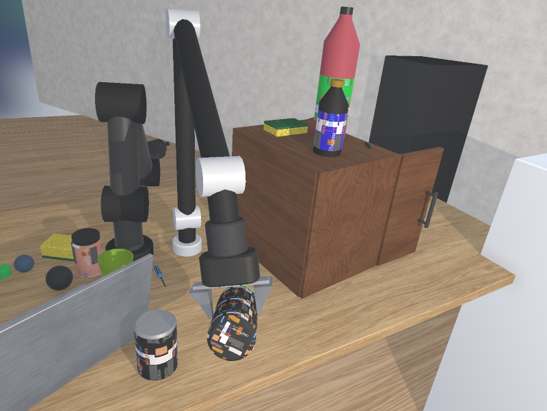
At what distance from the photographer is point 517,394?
47.95 inches

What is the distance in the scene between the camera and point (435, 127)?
2.557m

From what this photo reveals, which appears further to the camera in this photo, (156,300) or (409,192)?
(409,192)

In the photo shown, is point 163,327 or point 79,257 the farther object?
point 79,257

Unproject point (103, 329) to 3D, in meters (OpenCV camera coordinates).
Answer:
(-0.306, 0.224, 0.738)

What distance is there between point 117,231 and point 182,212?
6.56 inches

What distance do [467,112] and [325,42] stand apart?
6.635ft

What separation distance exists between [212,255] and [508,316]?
0.998 m

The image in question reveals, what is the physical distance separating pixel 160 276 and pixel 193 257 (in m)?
0.123

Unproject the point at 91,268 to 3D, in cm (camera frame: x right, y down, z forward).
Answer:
(-43.5, 15.0, 98.2)

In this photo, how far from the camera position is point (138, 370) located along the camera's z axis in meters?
0.756

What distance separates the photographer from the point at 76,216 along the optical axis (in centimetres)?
125.2

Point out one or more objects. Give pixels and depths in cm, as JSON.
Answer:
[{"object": "sponge", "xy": [57, 247], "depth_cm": 103.7}, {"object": "jar", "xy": [234, 324], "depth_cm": 60.1}, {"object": "ball", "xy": [59, 277], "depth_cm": 92.0}]

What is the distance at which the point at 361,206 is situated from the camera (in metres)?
0.986

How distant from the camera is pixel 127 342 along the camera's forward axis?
82.1 centimetres

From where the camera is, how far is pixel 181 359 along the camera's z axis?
801mm

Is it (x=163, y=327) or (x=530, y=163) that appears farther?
(x=530, y=163)

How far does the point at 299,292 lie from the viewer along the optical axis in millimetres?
991
